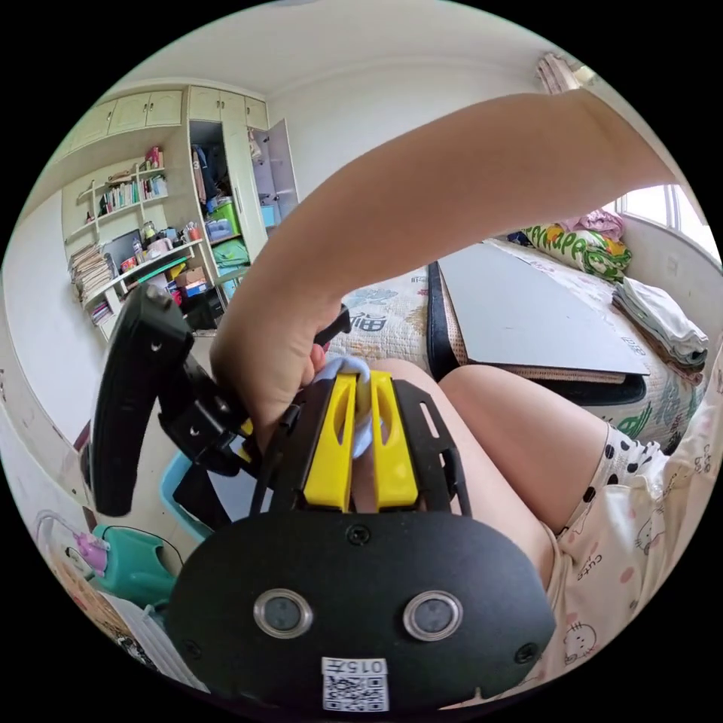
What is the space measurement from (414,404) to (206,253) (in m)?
2.959

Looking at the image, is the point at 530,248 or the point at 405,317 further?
the point at 530,248

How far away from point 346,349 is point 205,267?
2634mm

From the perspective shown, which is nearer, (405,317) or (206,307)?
(405,317)

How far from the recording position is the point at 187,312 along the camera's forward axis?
6.989ft

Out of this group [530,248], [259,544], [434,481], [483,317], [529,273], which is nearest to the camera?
[259,544]

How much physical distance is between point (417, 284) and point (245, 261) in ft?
9.252

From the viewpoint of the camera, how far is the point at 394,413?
93 millimetres

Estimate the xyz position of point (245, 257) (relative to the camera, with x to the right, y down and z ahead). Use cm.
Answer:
(-166.3, -158.0, 248.1)

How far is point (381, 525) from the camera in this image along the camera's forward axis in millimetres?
48

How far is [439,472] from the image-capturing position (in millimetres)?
67

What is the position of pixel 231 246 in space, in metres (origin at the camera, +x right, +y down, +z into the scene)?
(-1.787, -1.656, 2.255)

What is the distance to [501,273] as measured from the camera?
770 mm

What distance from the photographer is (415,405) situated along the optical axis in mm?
96

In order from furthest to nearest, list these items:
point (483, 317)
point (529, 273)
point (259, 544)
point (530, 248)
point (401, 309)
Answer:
point (530, 248) → point (529, 273) → point (401, 309) → point (483, 317) → point (259, 544)

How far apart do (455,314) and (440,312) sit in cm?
3.8

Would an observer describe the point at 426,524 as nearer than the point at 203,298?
Yes

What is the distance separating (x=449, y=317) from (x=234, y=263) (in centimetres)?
301.9

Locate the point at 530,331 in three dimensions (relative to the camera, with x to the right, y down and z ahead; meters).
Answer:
(0.371, -0.083, 0.381)

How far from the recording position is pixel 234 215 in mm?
2097

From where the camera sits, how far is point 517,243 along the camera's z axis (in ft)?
6.077

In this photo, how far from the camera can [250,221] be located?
2.323 meters

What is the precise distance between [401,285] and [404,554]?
2.710ft
